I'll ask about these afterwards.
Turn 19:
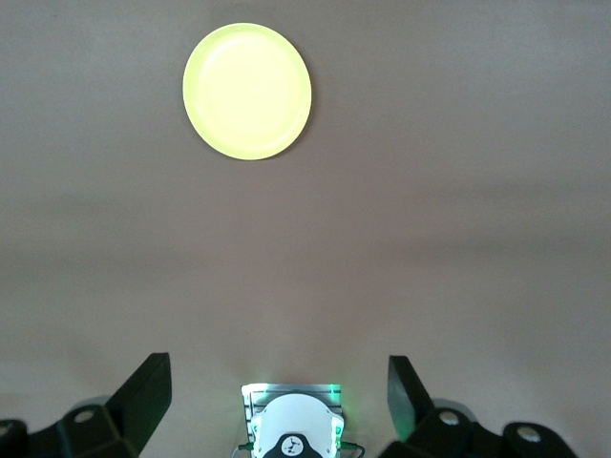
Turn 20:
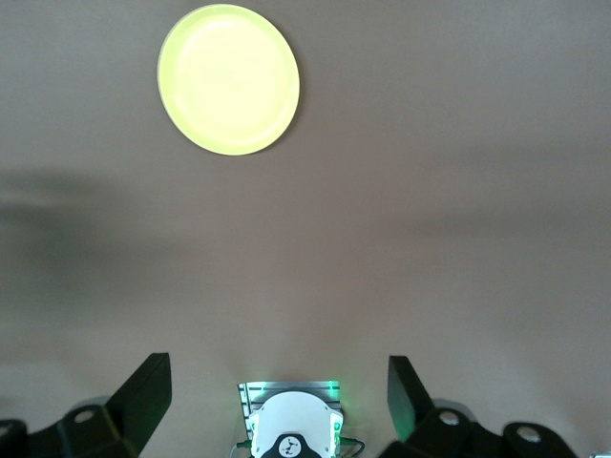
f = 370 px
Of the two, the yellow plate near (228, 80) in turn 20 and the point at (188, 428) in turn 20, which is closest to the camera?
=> yellow plate near (228, 80) in turn 20
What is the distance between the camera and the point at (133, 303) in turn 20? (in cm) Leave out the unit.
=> 64.3
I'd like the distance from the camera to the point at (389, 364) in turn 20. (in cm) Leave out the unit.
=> 14.4
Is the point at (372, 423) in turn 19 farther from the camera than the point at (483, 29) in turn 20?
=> yes
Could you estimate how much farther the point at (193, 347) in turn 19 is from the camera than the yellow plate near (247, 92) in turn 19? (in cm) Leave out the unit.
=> 16.1
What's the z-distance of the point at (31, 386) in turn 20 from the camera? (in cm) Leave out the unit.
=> 73.0
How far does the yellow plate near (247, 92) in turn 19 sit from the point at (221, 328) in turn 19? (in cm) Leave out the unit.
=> 41.6
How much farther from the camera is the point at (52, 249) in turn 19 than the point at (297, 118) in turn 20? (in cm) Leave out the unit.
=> 12.7
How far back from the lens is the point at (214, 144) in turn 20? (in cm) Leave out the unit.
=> 52.1
